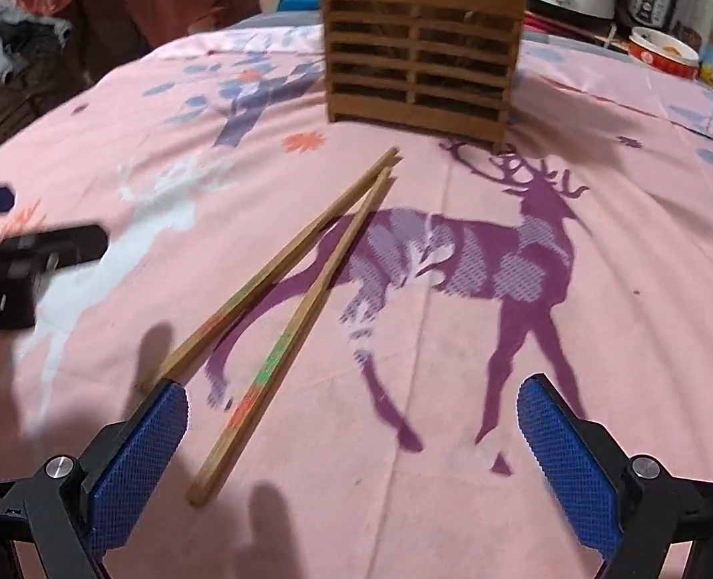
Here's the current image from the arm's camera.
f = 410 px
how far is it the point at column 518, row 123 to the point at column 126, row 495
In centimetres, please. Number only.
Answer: 34.2
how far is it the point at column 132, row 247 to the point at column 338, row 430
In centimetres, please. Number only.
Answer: 16.0
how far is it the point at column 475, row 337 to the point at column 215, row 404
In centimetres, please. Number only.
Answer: 11.2
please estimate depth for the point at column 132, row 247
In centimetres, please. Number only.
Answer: 21.3
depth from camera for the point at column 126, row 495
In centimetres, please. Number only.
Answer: 7.3
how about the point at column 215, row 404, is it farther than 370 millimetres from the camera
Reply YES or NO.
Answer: NO
